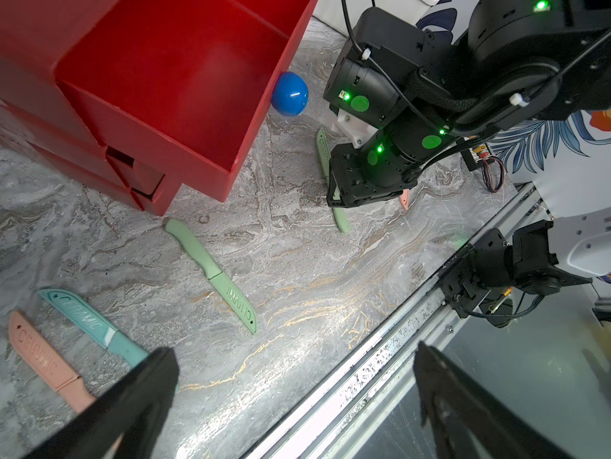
Query: Is the gripper's horizontal pixel coordinate smaller or larger than the green knife at (176, 228)'s, when x is measured from the right edge of the camera image?
Result: Smaller.
Query: In a photo editor, should I drag the green knife at (176, 228) right or left to bring it horizontally closer to the teal plastic knife at (67, 301)?
Result: Left.
